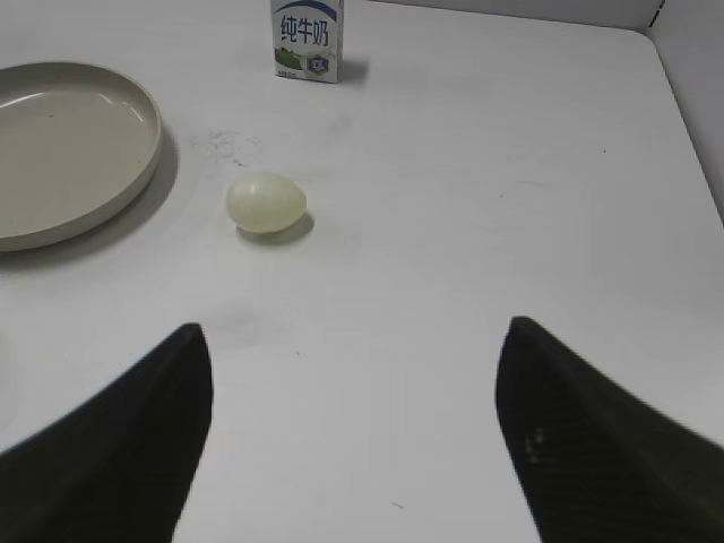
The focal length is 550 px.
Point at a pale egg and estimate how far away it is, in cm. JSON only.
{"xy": [267, 201], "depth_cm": 37.4}
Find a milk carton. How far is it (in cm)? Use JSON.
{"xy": [306, 37], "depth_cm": 51.8}
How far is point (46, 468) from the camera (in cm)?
7.0
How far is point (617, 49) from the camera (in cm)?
58.8
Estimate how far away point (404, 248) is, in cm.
41.7
